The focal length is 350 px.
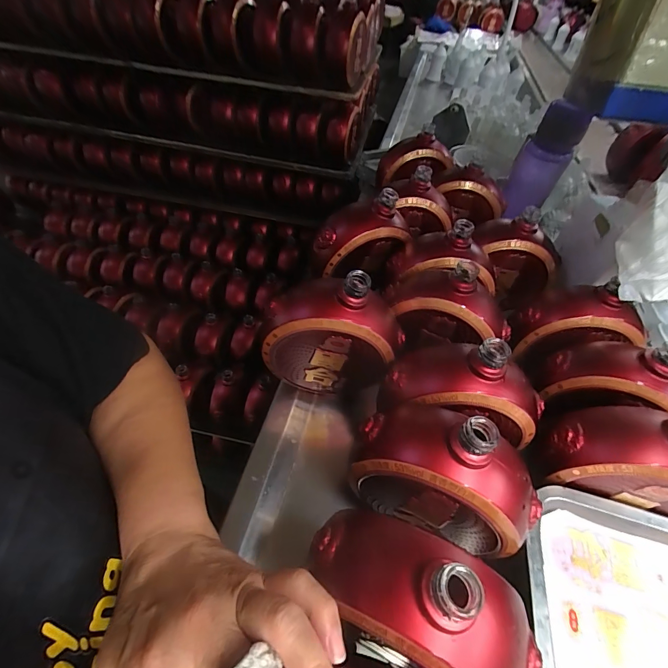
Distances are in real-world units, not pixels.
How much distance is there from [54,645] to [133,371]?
0.188 meters

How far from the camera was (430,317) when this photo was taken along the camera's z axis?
1.175 ft

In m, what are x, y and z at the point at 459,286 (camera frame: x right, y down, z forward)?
(0.123, -0.046, 0.344)

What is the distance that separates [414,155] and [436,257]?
28.5cm

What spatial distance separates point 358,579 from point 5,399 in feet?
0.694

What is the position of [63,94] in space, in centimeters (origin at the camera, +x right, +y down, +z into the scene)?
(-74.8, -66.0, 97.0)

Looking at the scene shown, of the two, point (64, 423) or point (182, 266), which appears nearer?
point (64, 423)

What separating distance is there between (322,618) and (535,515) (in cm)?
16.5

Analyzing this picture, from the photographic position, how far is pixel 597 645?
0.246 metres

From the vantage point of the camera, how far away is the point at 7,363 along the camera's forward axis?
0.611 feet

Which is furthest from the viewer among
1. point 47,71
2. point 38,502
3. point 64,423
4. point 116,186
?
point 116,186

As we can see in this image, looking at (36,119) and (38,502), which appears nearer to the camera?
(38,502)

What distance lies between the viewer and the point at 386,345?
12.80 inches

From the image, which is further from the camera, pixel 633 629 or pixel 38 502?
pixel 633 629

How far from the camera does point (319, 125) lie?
2.850 feet

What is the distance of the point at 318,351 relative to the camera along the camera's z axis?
1.093 ft

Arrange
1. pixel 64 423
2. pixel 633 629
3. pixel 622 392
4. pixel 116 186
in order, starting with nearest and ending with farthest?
pixel 64 423, pixel 633 629, pixel 622 392, pixel 116 186

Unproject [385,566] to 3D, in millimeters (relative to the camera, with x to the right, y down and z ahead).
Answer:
(29, 132, 199)

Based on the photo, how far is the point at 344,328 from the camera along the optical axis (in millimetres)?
303

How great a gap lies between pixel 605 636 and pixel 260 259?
3.266 feet

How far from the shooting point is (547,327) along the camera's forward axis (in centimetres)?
39.5

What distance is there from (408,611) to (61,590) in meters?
0.186

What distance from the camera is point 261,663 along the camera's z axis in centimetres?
14.3
